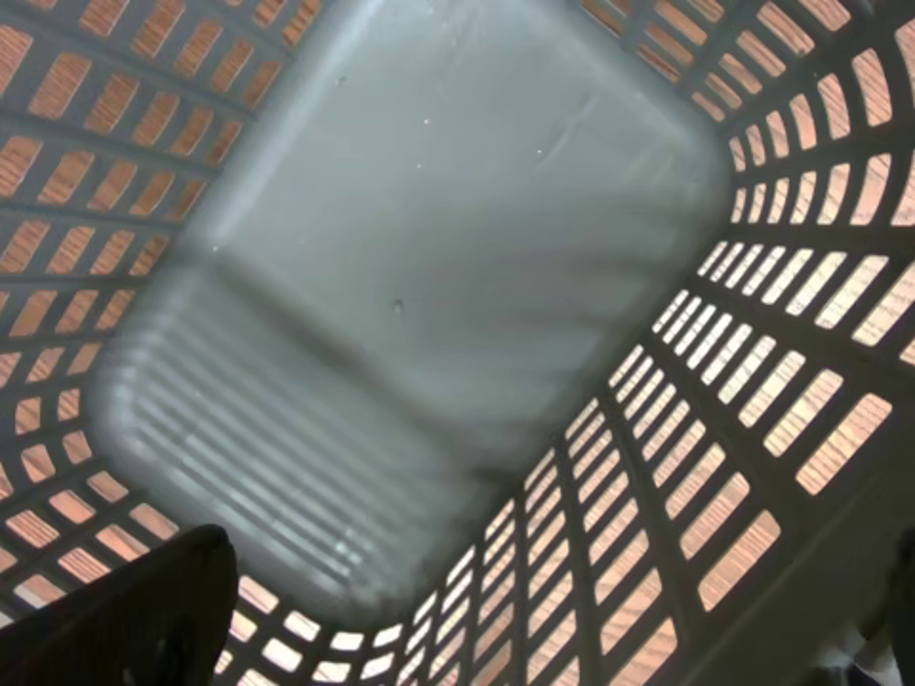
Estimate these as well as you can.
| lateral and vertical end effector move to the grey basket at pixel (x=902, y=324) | 84 mm right and 12 mm up |
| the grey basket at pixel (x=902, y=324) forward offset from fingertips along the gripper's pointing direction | 63 mm |
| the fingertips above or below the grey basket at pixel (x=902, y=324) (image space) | below |
